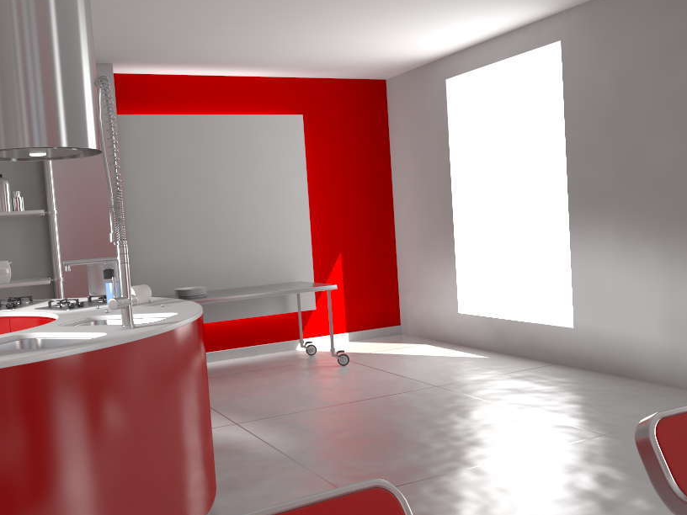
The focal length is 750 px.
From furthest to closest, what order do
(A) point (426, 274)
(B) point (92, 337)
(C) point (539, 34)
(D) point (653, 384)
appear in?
(A) point (426, 274)
(C) point (539, 34)
(D) point (653, 384)
(B) point (92, 337)

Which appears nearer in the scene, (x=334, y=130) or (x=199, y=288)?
(x=199, y=288)

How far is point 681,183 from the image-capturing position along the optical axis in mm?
4721

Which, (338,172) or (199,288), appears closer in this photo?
(199,288)

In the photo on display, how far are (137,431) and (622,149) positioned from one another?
3.90 metres

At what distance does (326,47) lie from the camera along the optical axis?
19.7 ft

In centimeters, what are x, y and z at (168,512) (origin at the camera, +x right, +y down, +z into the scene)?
(-61, 89, 258)

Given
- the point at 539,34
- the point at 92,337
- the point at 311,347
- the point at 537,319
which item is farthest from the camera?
the point at 311,347

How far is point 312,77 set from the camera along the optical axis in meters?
7.23

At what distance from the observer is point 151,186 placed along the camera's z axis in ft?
20.4

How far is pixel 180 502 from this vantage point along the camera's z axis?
2.65 meters

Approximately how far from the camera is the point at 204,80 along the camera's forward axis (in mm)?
6721

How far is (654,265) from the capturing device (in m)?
4.94

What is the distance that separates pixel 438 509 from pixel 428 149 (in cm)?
450

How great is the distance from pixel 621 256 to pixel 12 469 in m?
4.23

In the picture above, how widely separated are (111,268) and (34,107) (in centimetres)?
84

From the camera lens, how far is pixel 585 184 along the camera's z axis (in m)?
5.40

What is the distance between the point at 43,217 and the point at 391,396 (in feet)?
10.1

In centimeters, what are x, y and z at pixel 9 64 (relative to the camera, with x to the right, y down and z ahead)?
(-155, -90, 341)

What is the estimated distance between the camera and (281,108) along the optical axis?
23.2ft

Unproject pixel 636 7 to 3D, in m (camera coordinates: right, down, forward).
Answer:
(1.88, -1.60, 4.91)

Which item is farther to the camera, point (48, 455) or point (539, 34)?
point (539, 34)

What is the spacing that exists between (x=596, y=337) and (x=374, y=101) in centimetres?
338
